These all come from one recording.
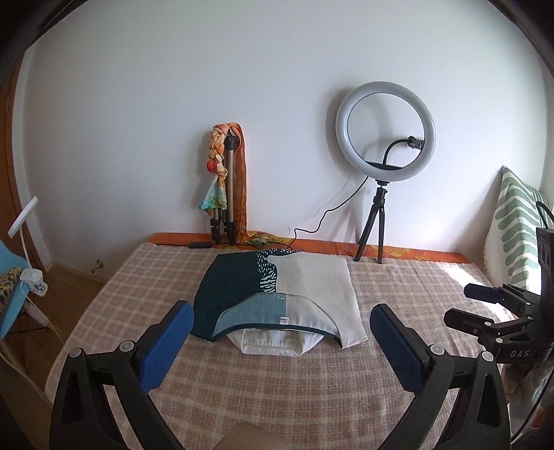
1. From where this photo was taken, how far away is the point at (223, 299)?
Roughly 36.0cm from the viewpoint.
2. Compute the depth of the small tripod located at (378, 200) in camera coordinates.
Close to 52.6cm.
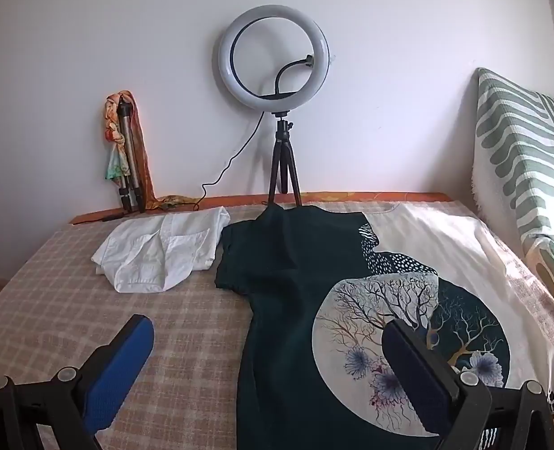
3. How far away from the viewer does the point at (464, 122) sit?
About 66.1cm.
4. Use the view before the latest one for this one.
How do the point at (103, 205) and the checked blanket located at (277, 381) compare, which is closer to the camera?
The checked blanket located at (277, 381) is closer.
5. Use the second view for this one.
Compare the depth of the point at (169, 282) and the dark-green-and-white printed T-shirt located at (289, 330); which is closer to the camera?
The nearer one is the dark-green-and-white printed T-shirt located at (289, 330).
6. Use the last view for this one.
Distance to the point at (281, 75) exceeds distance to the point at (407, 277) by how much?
20.1cm more distance.
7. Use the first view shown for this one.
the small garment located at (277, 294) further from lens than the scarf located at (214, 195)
No
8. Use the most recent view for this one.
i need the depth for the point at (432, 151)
It's roughly 71.1cm from the lens.
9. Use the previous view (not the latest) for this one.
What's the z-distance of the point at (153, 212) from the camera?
The camera is 64.6cm from the point at (153, 212).
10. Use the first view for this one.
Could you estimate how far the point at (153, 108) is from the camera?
About 46.7cm from the camera.
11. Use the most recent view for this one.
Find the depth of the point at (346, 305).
I'd say 37.2cm.
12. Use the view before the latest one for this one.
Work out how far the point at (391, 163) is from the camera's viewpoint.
52.0cm.
